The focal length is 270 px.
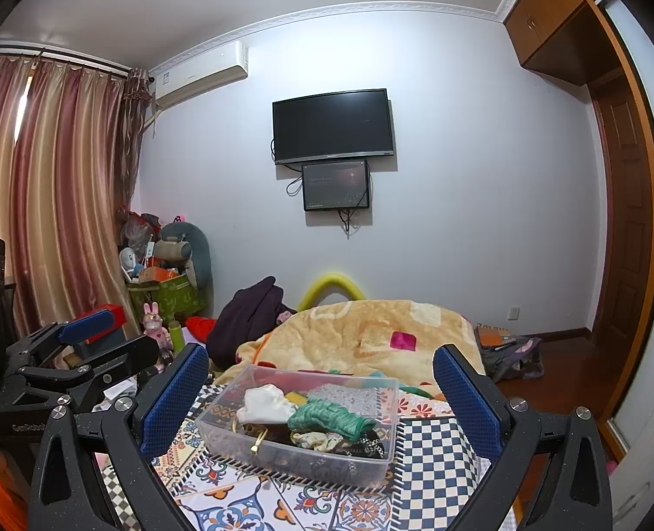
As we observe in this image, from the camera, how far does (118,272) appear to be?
4.888 feet

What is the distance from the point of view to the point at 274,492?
24.6 centimetres

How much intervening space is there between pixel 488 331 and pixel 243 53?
8.282 ft

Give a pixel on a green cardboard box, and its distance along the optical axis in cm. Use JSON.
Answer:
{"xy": [169, 295], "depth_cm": 150.6}

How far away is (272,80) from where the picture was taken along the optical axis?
5.006 ft

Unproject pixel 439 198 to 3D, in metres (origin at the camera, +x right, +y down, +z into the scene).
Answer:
(0.681, -0.404, 1.497)

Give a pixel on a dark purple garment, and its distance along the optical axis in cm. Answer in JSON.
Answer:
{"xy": [249, 319], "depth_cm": 99.8}

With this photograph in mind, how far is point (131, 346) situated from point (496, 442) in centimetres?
17.1

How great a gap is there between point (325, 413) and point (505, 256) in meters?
1.667

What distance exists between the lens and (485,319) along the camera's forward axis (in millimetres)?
1585

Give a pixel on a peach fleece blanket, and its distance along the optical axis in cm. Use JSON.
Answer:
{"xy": [370, 332], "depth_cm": 85.8}

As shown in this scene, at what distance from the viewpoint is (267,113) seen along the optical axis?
158.4cm

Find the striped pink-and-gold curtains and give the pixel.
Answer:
[52,193]

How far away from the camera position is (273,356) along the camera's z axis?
810 millimetres

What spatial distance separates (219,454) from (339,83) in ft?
6.146

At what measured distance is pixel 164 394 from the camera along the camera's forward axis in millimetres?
76

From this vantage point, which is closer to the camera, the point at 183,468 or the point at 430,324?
the point at 183,468

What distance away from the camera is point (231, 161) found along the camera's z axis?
1.698 m

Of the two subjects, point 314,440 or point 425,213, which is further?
point 425,213

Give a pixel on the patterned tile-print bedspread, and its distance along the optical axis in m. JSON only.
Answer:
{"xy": [436, 458], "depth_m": 0.275}

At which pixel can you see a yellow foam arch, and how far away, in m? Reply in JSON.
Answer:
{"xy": [331, 282], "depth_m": 1.715}

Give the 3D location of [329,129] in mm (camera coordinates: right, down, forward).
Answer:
(21, -816, 1471)

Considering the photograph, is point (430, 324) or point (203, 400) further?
point (430, 324)
